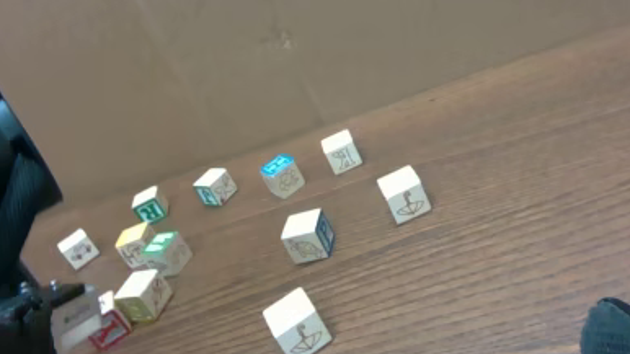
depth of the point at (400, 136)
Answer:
542 millimetres
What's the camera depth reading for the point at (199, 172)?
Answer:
703 millimetres
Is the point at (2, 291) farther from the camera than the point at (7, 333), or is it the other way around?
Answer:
the point at (2, 291)
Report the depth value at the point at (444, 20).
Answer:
559 millimetres
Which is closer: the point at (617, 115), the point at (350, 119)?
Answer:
the point at (617, 115)
